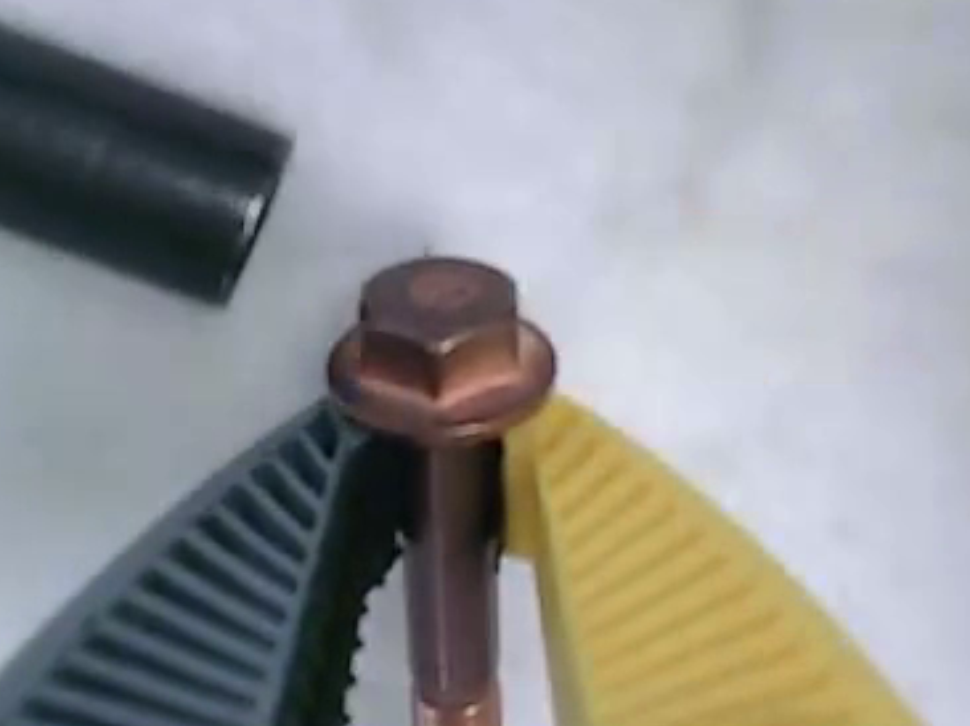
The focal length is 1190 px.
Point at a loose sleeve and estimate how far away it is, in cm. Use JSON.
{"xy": [59, 144], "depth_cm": 10.0}
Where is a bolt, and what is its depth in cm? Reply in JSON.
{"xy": [441, 353], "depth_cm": 10.4}
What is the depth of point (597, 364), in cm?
12.4
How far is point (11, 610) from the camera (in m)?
0.138
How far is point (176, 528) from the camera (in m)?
0.101
